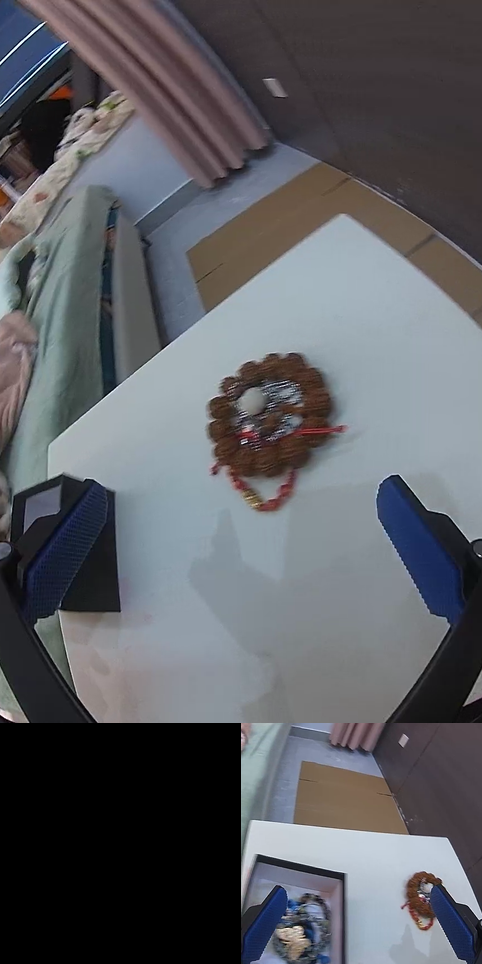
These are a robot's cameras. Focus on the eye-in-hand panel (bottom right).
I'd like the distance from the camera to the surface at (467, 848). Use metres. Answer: 0.739
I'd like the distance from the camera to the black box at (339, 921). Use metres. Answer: 0.182
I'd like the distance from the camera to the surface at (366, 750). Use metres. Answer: 1.713
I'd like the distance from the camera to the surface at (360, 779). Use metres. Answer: 1.322
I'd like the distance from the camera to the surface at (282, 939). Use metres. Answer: 0.169
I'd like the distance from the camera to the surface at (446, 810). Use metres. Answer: 0.872
